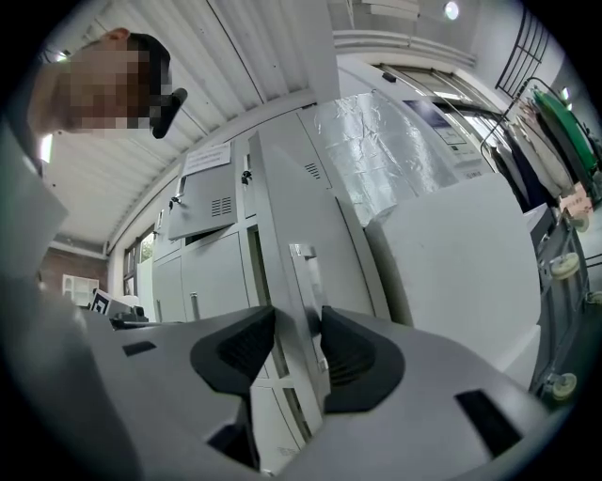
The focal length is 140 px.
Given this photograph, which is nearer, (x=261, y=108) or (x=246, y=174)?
(x=246, y=174)

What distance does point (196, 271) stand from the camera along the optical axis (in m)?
0.41

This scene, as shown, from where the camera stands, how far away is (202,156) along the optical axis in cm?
49.7

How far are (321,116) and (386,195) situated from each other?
48.5 cm

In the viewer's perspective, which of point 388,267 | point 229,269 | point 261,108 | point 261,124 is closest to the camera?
point 388,267

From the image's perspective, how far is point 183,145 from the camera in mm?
1250

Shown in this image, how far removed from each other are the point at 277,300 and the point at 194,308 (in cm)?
47.8

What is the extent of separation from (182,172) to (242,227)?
416 mm

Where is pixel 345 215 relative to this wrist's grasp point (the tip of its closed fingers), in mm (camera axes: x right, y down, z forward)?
(117, -106, 226)

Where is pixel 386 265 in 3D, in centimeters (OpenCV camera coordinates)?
(18.1, 6.0, 27.0)

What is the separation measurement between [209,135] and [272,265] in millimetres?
1937

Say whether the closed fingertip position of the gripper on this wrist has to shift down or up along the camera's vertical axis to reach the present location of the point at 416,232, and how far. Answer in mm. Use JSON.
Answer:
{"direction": "up", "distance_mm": 63}

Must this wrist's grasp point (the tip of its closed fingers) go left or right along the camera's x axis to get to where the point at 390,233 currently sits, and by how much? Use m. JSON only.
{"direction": "right", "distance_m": 0.185}

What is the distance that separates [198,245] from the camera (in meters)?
0.44

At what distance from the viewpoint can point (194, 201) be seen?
42.8 centimetres

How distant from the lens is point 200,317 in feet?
1.21

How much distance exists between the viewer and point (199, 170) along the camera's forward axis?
0.47 meters

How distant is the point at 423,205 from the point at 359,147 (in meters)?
0.34

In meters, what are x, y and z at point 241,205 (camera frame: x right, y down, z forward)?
(-0.188, -0.102, 0.425)

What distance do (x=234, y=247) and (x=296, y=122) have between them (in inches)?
20.43

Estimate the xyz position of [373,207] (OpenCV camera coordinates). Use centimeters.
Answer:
(21.6, -8.9, 38.5)

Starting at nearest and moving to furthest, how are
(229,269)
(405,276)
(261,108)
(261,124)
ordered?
(405,276) < (229,269) < (261,124) < (261,108)

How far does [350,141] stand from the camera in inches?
18.28

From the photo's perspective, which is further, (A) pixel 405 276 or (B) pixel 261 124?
(B) pixel 261 124

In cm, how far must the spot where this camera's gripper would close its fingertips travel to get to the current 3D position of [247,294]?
29.5

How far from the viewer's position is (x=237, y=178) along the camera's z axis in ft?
1.51

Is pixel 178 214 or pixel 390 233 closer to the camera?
pixel 390 233
